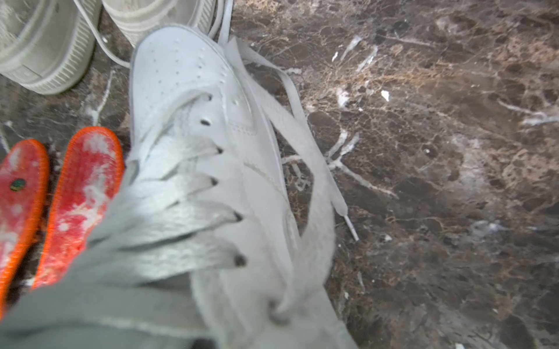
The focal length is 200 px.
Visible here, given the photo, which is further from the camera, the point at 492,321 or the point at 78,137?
the point at 78,137

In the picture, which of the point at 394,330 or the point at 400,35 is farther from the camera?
the point at 400,35

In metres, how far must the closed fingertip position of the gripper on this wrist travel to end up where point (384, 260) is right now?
0.079

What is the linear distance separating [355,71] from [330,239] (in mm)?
121

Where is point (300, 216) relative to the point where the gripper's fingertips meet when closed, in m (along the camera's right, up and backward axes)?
(0.017, 0.025, -0.049)

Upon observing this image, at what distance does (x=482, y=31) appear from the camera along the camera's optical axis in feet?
0.459

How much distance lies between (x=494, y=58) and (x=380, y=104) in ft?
0.259

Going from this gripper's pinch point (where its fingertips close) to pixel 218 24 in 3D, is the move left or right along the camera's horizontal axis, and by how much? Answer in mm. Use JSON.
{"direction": "left", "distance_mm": 55}

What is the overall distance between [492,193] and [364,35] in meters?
0.137

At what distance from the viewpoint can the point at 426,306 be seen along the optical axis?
121 mm

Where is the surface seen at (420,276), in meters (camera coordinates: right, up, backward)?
(0.091, -0.057, -0.124)

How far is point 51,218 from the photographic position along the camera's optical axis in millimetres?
175

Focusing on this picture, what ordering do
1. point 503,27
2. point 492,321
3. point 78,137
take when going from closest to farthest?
1. point 492,321
2. point 503,27
3. point 78,137

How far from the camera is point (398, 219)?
13.2 centimetres

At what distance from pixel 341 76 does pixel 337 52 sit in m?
0.020

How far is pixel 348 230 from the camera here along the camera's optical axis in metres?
0.136

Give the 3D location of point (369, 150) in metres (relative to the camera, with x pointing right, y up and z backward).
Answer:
(0.068, 0.019, -0.142)

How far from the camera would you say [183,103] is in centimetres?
9.9

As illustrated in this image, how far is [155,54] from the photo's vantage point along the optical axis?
0.118 m

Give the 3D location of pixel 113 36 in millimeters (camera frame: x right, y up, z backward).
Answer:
(-175, 144, -211)

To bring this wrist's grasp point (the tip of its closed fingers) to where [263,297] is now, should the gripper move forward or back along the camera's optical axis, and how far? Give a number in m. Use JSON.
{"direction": "back", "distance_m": 0.031}

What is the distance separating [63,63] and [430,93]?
328mm

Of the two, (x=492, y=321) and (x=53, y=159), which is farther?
(x=53, y=159)

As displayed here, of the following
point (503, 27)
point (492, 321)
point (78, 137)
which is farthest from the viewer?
point (78, 137)

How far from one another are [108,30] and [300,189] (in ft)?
0.868

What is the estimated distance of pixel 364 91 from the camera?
14.9 cm

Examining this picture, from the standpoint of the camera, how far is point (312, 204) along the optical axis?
13.8 centimetres
